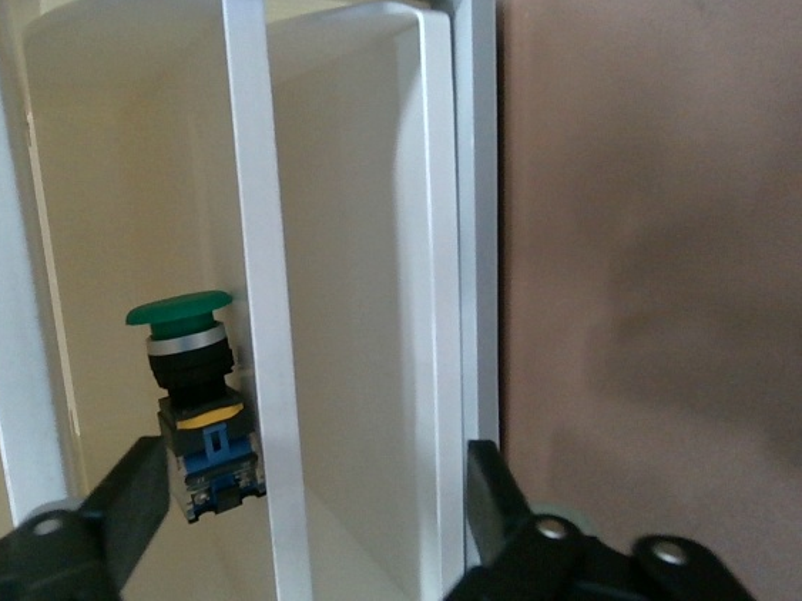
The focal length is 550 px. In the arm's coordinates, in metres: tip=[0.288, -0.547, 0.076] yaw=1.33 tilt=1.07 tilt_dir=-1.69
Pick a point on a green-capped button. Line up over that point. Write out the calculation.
Green-capped button: pixel (191, 389)
Spot straight below the gripper: (522, 407)
Gap right in the picture ≈ -0.057 m
Gap up in the picture ≈ 0.011 m
Picture right, in the arm's axes = (cos(yaw), sin(yaw)) = (cos(1.33), sin(1.33)) = (0.238, 0.971)
Picture up, in the arm's axes = (-sin(yaw), cos(yaw)) = (-0.971, 0.238)
Move = gap right · picture right + gap up · picture up = -0.057 · (0.238, 0.971) + 0.011 · (-0.971, 0.238) = (-0.024, -0.053) m
Target = tip + move = (0.288, -0.547) + (-0.024, -0.053) = (0.264, -0.600) m
Length of the move = √((-0.024)² + (-0.053)²) = 0.058 m
Already lined up (within 0.02 m)? 0.058 ≥ 0.02, so no
